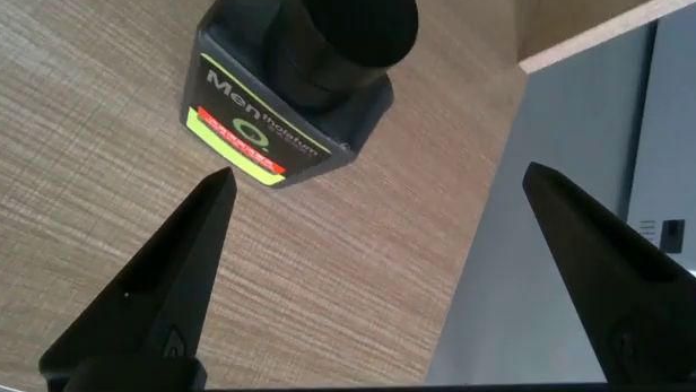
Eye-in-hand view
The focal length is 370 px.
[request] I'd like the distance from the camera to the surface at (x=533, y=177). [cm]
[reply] 11.7
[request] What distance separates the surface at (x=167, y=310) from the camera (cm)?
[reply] 7.4
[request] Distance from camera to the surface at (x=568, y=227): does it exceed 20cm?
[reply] no
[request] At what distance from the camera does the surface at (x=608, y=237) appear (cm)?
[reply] 8.8
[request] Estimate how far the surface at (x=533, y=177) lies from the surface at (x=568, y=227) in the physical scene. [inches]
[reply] 0.9
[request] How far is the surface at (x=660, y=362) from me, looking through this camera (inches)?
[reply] 2.8
